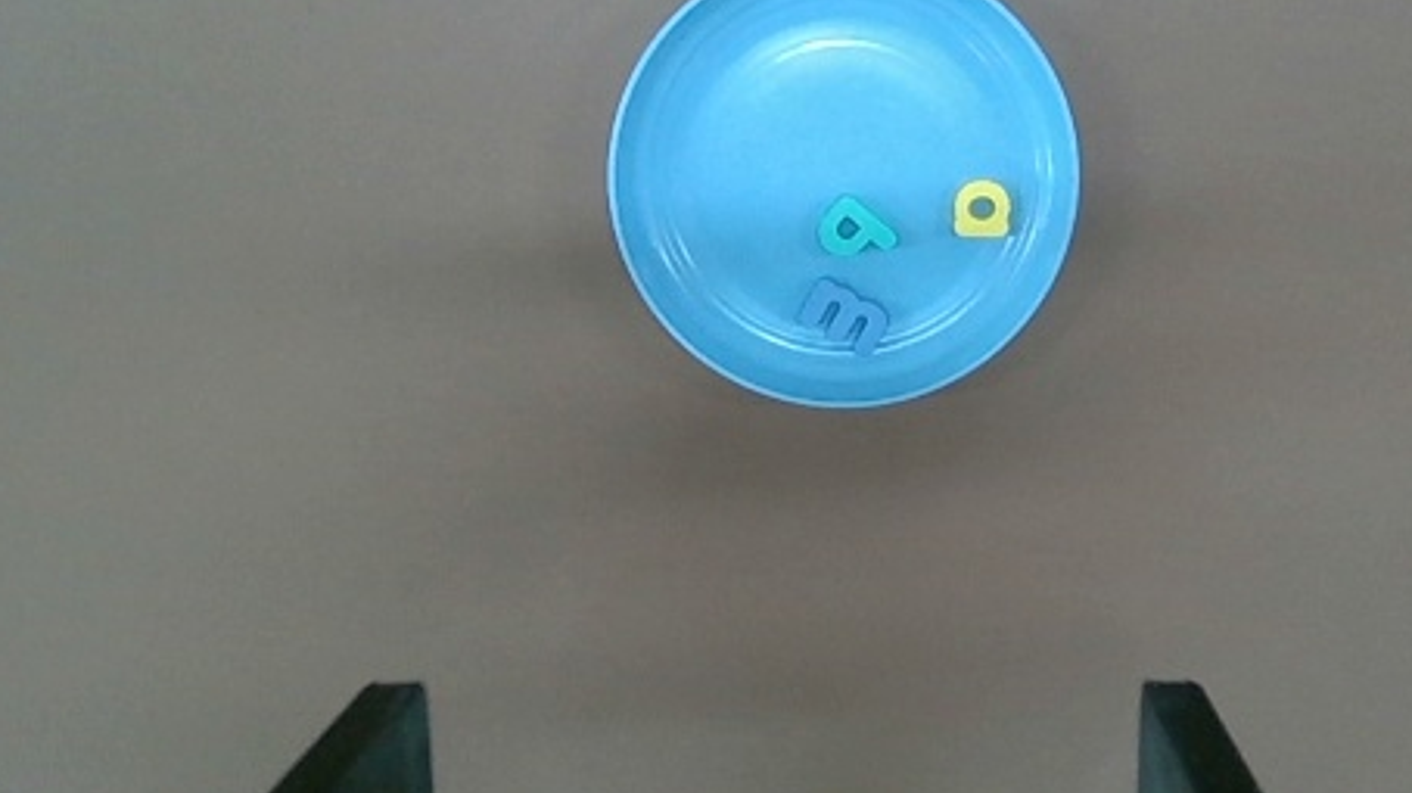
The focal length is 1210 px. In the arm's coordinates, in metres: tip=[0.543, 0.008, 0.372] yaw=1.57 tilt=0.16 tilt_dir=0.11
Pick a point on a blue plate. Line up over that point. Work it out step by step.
Blue plate: at (844, 132)
Where the gripper would land: (825, 183)
Offset right in the picture ≈ 0.009 m
Offset up in the picture ≈ 0.022 m
Picture right, in the arm's axes = (cos(yaw), sin(yaw)) = (cos(1.57), sin(1.57)) = (0.001, 1.000)
Picture up, in the arm's axes = (-sin(yaw), cos(yaw)) = (-1.000, 0.001)
Move = offset right · picture right + offset up · picture up = 0.009 · (0.001, 1.000) + 0.022 · (-1.000, 0.001) = (-0.022, 0.009) m
New position = tip + move = (0.543, 0.008) + (-0.022, 0.009) = (0.521, 0.017) m
Distance to move = √((-0.022)² + 0.009²) = 0.024 m
Already lined up (within 0.02 m)? 0.024 ≥ 0.02, so no
